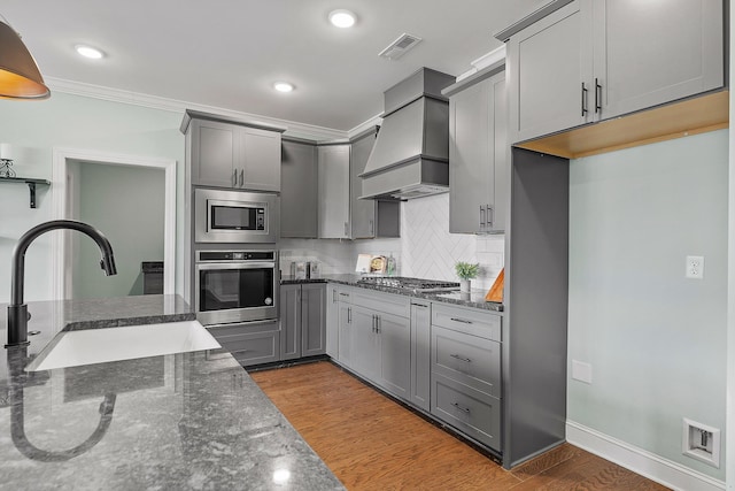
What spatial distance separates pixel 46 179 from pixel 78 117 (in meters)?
0.63

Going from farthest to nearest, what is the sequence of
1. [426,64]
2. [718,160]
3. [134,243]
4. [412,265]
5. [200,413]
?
[134,243] → [412,265] → [426,64] → [718,160] → [200,413]

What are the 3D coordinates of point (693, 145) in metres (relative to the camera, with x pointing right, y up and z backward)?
(1.60, 0.49, -1.99)

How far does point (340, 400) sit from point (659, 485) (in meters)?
2.06

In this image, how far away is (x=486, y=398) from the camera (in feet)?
7.78

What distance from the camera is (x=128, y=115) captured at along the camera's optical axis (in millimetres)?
3869

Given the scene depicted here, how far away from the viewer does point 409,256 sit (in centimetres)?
404

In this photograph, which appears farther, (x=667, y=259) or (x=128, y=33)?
(x=128, y=33)

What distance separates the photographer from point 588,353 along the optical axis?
97.0 inches

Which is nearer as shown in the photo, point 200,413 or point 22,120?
point 200,413

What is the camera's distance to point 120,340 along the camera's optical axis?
1.51 meters

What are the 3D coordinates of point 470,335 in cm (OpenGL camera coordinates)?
(63, -55, -249)

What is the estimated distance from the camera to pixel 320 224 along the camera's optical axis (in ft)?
15.1

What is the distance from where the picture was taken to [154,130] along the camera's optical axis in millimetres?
3984

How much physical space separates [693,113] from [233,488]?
219 centimetres

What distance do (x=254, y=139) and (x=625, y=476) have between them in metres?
3.82

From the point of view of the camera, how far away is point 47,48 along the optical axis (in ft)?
9.87

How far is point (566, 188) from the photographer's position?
255cm

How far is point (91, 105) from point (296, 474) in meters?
4.34

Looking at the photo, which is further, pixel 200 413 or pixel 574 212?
pixel 574 212

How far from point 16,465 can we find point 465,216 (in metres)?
2.60

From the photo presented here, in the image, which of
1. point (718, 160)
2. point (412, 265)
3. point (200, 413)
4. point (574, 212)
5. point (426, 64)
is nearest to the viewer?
point (200, 413)

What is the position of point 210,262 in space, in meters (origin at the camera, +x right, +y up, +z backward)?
(-1.44, -0.16, -3.73)
